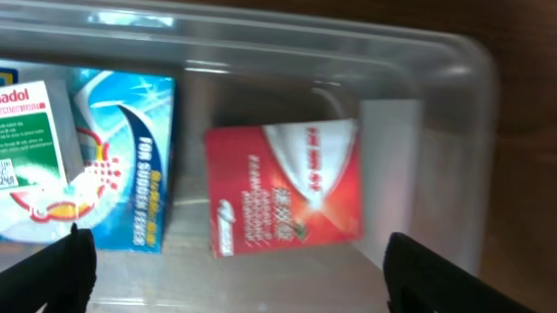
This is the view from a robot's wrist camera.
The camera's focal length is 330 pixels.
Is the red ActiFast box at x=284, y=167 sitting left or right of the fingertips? right
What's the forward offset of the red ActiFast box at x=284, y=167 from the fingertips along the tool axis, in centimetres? 8.6 cm
